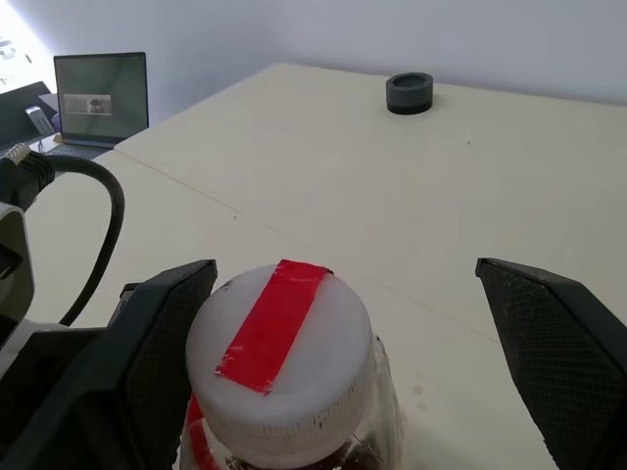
How far back from the lens is the white cap near (x=279, y=357), in cm? Tell me briefly.
Answer: I'd estimate 7.3 centimeters.
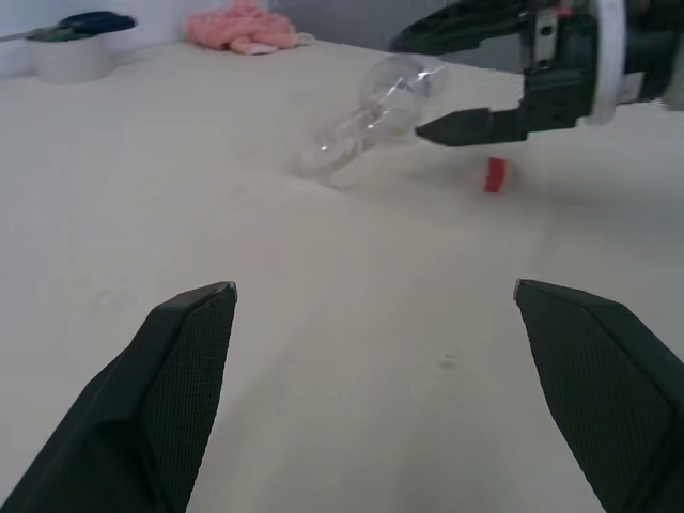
How far back from the lens is point (x=145, y=398), in cm? Tell me briefly.
Answer: I'd estimate 6.0 centimeters.
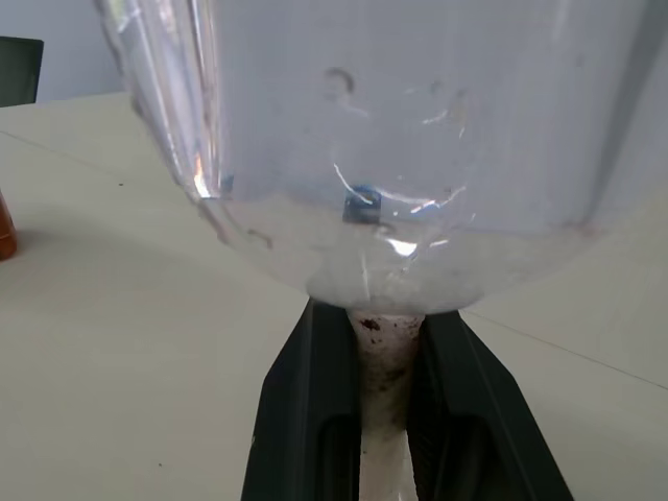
How far back from the lens is point (x=605, y=372), in cm? Tell me briefly.
Answer: I'd estimate 17.3 centimeters.
